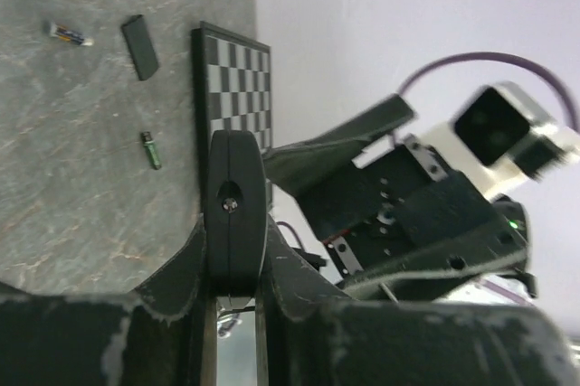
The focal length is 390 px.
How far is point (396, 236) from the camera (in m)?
0.249
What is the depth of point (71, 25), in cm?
30.3
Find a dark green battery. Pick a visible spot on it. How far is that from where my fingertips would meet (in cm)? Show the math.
Where the fingertips would meet: at (237, 219), depth ≈ 14.9 cm
Dark green battery: at (149, 145), depth ≈ 40.4 cm
Ahead = object depth - fingertip depth = 40.4 - 14.9 = 25.5 cm
Right of the fingertips ≈ -9.4 cm
Down from the fingertips ≈ -4.4 cm
Total distance = √(ahead² + right² + down²) = √(25.5² + (-9.4)² + (-4.4)²) = 27.5 cm
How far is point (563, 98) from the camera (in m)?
0.657
